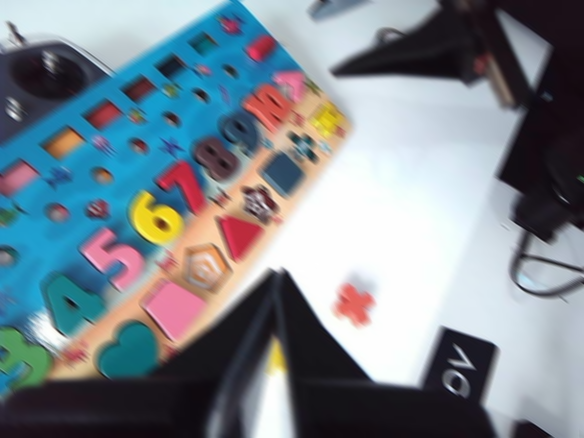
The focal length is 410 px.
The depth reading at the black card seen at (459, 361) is 41.5 cm.
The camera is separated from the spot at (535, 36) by 71.2 cm.
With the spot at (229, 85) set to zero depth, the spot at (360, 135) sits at 7.6 cm.
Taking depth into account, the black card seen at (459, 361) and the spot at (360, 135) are 25.8 cm apart.
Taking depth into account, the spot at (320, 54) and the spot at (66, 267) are 37.0 cm apart.
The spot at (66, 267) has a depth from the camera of 26.9 cm.
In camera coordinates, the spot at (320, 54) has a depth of 49.9 cm.
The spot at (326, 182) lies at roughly 41.8 cm from the camera.
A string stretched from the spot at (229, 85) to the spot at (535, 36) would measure 60.0 cm.
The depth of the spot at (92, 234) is 28.4 cm.
